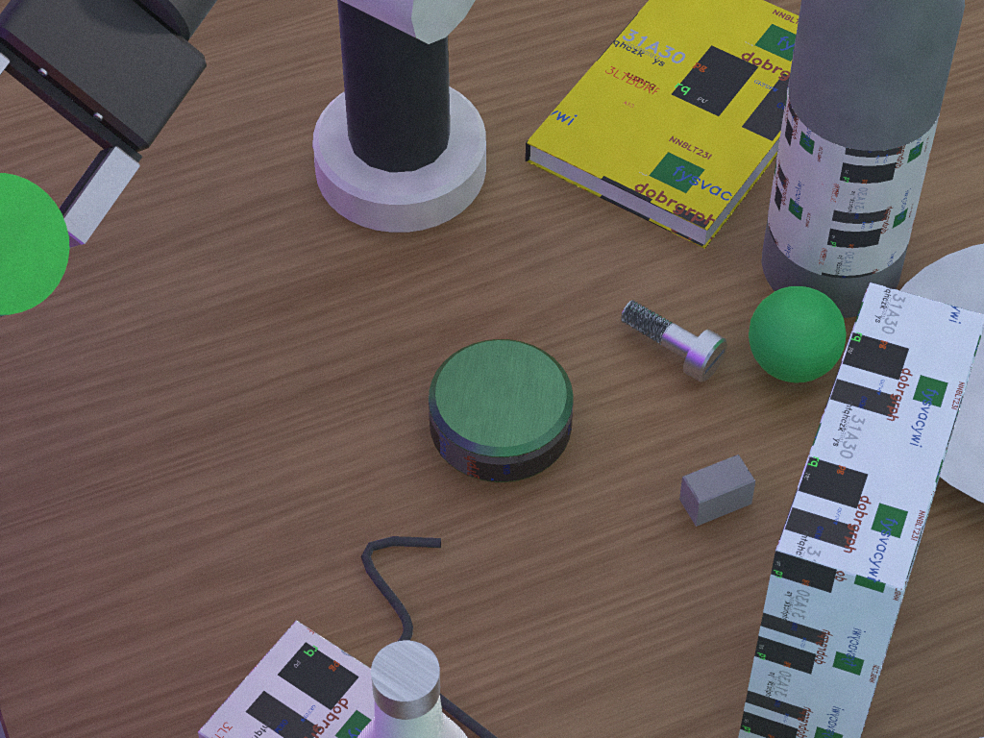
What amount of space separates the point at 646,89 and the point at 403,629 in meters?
0.427

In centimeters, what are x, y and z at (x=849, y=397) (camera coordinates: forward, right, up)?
(107.2, 17.4, -1.4)

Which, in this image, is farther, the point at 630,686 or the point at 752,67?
the point at 752,67

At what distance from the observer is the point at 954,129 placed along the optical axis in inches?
57.43

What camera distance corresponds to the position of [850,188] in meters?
1.267

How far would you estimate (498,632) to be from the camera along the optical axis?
1234mm

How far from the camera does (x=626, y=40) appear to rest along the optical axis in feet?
4.858

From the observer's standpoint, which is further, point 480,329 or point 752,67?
point 752,67

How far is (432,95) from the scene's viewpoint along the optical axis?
4.418ft

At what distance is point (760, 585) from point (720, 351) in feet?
0.504

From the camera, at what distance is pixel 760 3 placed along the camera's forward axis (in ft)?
4.927

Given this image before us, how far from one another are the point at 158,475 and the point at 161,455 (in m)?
0.014

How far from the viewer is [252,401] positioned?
1328mm

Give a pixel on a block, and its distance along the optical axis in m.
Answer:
(717, 490), 1.258 m

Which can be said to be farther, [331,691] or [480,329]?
[480,329]

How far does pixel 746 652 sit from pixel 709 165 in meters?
0.345

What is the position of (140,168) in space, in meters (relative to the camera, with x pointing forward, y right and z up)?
(1.438, -0.230, 0.131)

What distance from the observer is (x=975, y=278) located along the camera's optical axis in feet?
4.475
